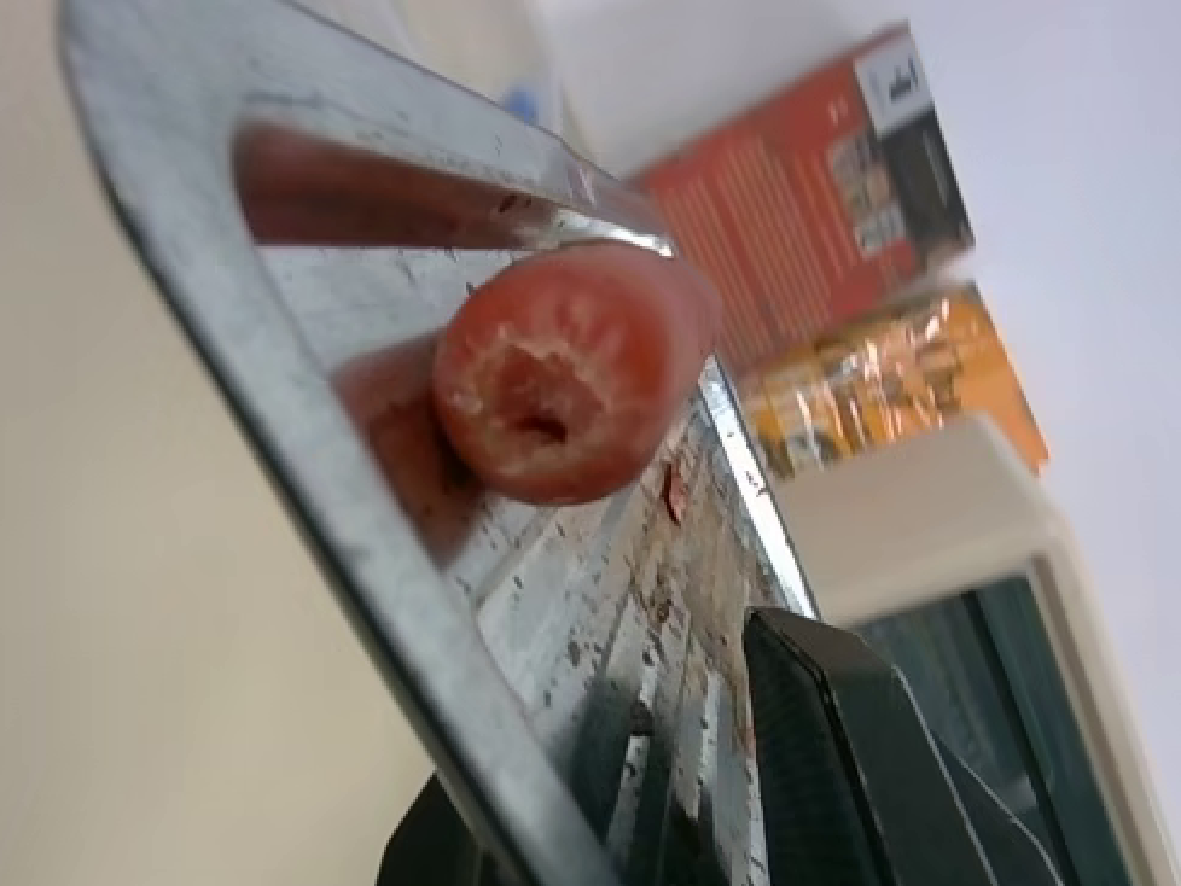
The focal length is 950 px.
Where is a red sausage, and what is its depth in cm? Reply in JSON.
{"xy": [566, 382], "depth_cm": 6.6}
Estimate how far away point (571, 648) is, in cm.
7.8
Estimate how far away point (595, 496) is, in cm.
7.2
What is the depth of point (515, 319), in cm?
6.7
